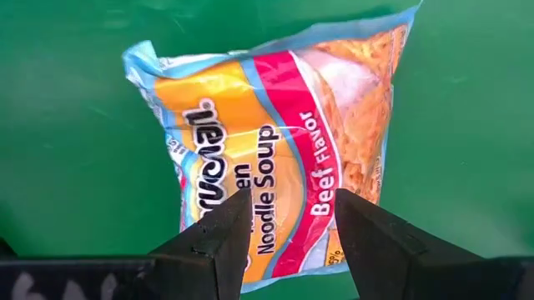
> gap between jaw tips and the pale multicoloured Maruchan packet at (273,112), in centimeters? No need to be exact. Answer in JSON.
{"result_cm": 4}
